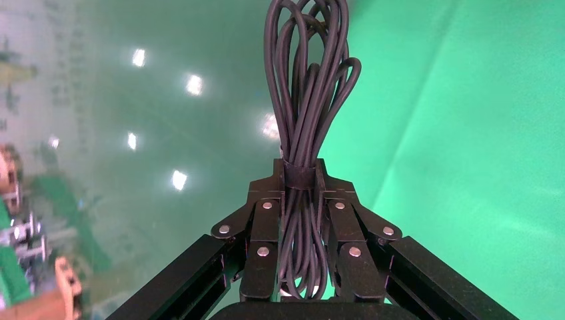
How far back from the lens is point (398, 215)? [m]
0.352 meters
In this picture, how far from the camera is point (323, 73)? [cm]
13.9 centimeters
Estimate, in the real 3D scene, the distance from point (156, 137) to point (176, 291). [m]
0.611 meters
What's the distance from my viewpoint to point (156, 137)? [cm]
63.2 centimeters
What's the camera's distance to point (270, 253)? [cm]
9.4 centimeters
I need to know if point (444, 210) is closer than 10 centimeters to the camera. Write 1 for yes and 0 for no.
0
